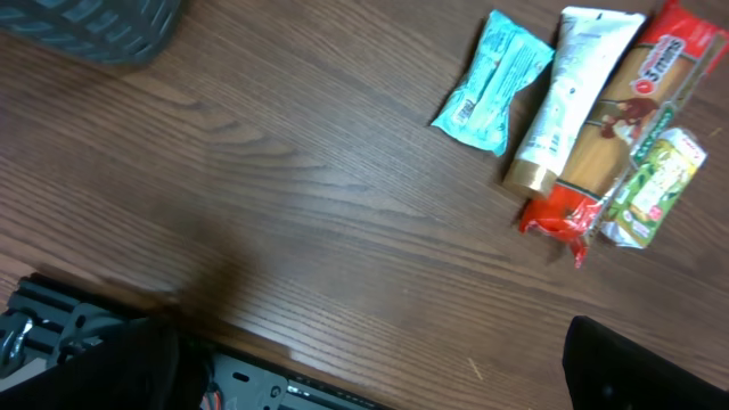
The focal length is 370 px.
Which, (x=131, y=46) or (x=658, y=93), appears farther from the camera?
(x=658, y=93)

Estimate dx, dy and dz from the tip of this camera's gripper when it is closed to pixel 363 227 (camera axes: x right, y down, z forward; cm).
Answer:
(-0.1, -1.2, 28.7)

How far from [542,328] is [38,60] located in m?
0.572

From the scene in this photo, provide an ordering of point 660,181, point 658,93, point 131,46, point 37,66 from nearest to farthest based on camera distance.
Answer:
point 131,46, point 37,66, point 658,93, point 660,181

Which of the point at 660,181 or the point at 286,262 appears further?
the point at 660,181

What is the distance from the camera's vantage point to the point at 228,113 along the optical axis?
351 millimetres

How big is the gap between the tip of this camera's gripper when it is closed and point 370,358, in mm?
326

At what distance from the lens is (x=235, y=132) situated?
1.160 feet

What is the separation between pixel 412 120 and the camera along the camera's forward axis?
383mm

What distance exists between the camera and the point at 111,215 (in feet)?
1.115

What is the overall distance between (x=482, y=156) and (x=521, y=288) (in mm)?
157

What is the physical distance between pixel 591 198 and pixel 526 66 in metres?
0.148

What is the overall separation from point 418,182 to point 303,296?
6.57 inches

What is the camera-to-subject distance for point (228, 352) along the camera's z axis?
1.143ft

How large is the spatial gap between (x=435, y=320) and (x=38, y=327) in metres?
0.370

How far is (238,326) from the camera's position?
14.49 inches

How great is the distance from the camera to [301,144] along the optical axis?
36.5cm

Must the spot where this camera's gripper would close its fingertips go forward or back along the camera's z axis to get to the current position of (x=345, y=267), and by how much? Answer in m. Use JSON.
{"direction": "forward", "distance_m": 0.287}

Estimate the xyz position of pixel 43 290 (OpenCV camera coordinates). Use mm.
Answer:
(-279, 73, 316)

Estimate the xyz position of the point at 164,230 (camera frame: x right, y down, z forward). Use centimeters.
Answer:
(-19.1, 2.3, 34.9)

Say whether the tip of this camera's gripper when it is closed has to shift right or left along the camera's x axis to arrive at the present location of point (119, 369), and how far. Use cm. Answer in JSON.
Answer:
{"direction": "left", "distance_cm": 5.0}

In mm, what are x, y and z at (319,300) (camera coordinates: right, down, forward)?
(-48, 96, 380)

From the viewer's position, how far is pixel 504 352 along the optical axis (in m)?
0.422

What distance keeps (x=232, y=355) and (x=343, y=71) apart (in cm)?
29.6

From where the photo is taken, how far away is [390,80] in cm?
37.6

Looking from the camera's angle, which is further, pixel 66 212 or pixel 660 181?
pixel 660 181

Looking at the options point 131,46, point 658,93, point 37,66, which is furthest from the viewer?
point 658,93
